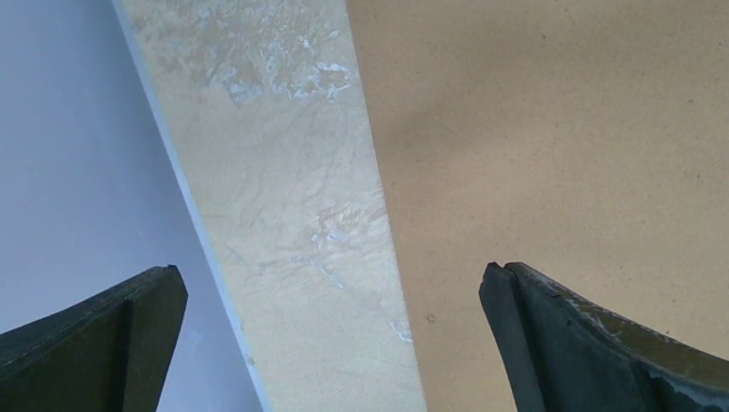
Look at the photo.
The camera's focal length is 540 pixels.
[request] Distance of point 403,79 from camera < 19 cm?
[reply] nope
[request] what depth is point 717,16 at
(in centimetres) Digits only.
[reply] 20.2
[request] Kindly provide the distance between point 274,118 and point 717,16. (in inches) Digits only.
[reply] 8.1
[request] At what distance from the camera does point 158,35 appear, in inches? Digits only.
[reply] 11.7
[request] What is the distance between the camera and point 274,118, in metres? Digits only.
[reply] 0.286
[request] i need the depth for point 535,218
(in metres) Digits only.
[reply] 0.252
